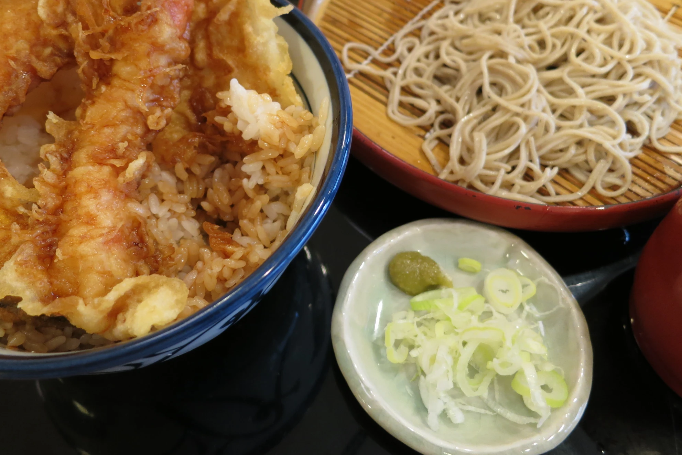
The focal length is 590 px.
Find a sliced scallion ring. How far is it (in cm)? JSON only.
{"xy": [548, 387], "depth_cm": 19.1}
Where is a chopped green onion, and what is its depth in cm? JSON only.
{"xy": [476, 349], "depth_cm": 20.0}
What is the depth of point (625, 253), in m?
0.232
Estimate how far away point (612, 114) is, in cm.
26.6
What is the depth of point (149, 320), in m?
0.149
